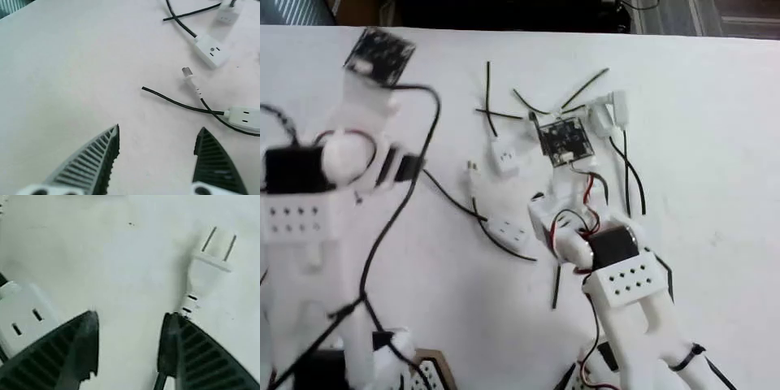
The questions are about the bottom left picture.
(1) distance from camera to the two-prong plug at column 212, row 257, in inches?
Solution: about 8.8 in
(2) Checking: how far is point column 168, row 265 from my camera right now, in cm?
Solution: about 22.7 cm
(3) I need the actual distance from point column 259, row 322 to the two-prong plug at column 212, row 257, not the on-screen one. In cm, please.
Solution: about 4.2 cm
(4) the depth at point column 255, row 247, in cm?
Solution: about 23.0 cm
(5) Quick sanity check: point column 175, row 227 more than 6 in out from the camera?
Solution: yes
